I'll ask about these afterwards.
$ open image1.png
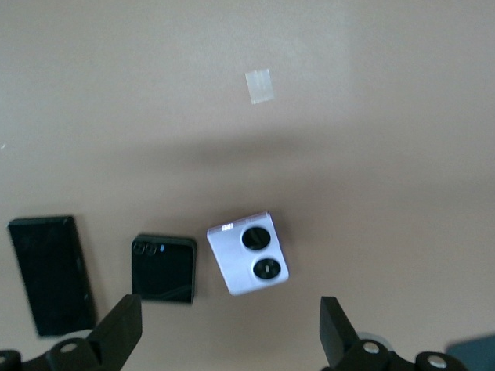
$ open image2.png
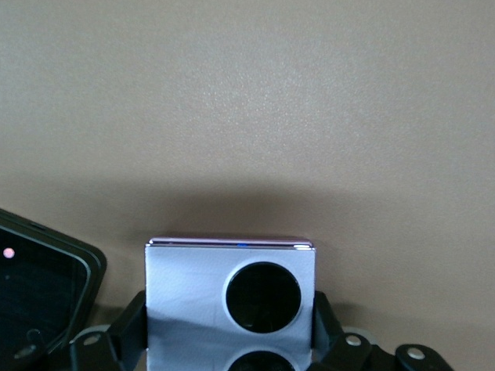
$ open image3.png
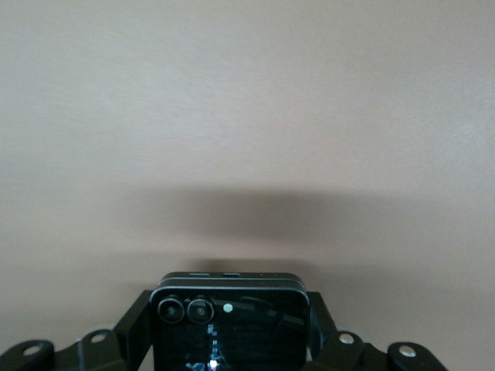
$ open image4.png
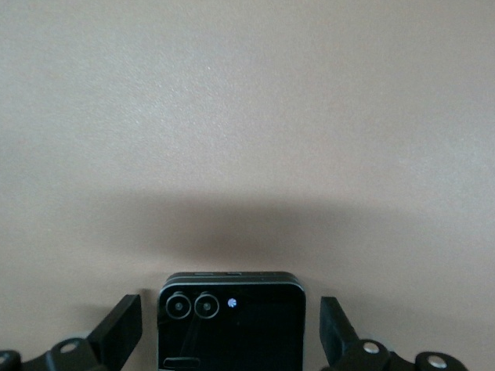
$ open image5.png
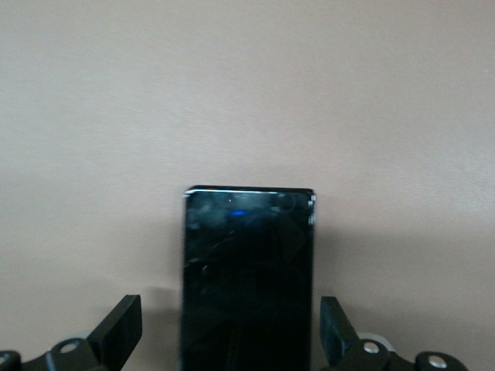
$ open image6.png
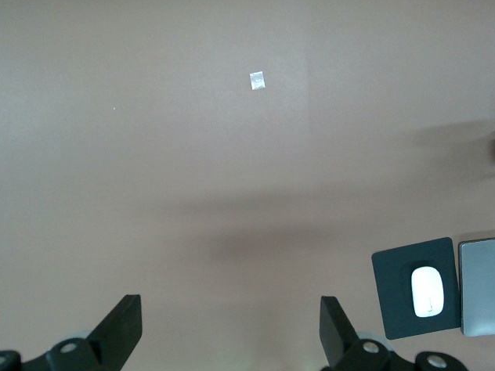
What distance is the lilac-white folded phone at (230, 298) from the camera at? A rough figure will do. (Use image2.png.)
About 13 centimetres.
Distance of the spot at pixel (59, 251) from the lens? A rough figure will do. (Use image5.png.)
The depth is 17 centimetres.
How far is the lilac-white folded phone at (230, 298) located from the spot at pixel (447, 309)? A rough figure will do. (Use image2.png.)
About 11 centimetres, straight-line.
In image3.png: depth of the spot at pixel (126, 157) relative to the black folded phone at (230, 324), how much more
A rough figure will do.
5 centimetres farther.
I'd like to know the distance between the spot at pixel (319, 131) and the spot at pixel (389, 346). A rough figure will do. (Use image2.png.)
Looks like 11 centimetres.
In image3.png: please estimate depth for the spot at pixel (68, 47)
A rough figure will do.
Around 17 centimetres.
